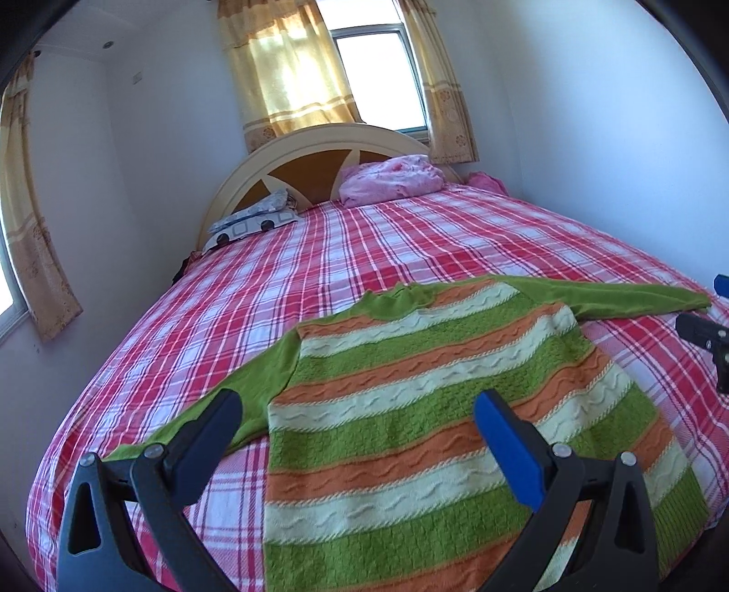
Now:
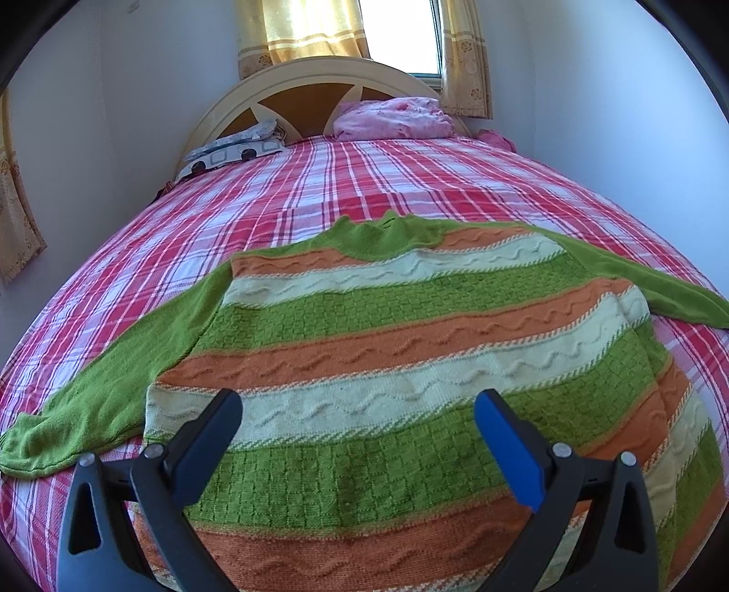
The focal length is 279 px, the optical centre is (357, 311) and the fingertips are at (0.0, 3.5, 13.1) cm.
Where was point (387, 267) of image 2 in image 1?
[400, 324]
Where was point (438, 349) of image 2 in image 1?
[431, 365]
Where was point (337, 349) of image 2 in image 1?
[378, 372]
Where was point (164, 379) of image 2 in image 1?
[276, 401]
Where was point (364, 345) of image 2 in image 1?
[392, 368]
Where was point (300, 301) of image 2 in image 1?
[351, 350]
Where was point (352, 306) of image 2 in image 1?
[383, 349]
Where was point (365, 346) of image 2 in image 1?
[393, 369]
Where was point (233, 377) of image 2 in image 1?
[320, 394]
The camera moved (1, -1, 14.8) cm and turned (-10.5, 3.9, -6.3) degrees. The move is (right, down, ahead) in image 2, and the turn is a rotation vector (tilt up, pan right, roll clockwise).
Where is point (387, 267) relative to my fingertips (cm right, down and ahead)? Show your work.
Match in image 1: (400, 324)
Lens distortion: small
With the camera's turn undone = (400, 324) rotated by (10.5, -3.9, 6.3) degrees = (382, 276)
Disparity in y = 276 − 267 = 9 px, too small to triangulate
Depth ≈ 23.3 cm
Right of the camera = (x − centre x) × depth ÷ focal length = (387 − 357) × 23.3 ÷ 279 = 2.5 cm
Down from the camera = (y − centre y) × depth ÷ focal length = (267 − 311) × 23.3 ÷ 279 = -3.7 cm
Offset = (right, down, depth) − fingertips = (2.5, -3.7, 23.3) − (0.0, 3.5, 13.1) = (2.5, -7.2, 10.2) cm
Between the fingers? no
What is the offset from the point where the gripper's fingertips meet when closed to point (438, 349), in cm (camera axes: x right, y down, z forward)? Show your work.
Match in image 1: (431, 365)
Lens distortion: too large to triangulate
Depth ≈ 15.6 cm
Right of the camera ≈ 4.7 cm
Down from the camera ≈ 2.2 cm
Offset = (right, down, depth) − fingertips = (4.7, 2.2, 15.6) − (0.0, 3.5, 13.1) = (4.7, -1.3, 2.5) cm
Between the fingers? no
